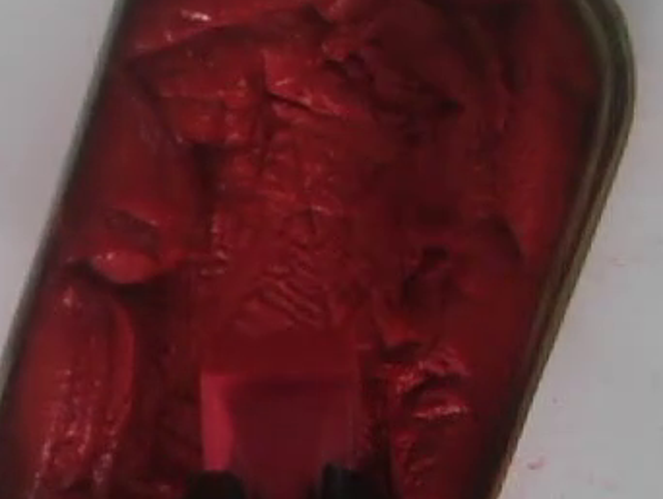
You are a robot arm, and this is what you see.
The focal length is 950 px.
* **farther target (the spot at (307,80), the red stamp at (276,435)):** the spot at (307,80)
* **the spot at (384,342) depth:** 0.167 metres
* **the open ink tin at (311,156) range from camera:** 0.163 metres
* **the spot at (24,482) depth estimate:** 0.156 metres
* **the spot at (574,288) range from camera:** 0.179 metres
